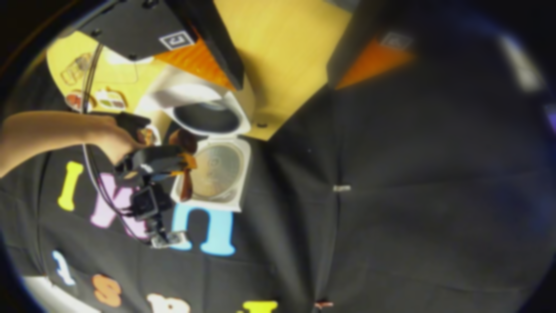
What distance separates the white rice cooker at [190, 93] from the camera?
363 mm
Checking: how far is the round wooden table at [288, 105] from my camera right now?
673 mm
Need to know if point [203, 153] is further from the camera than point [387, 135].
no
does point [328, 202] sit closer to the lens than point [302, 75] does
no
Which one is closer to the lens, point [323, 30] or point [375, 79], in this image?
point [323, 30]
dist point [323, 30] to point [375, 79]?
664 mm
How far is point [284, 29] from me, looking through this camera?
348 mm
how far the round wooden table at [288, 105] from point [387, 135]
448 mm
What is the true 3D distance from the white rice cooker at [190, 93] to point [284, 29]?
260 mm
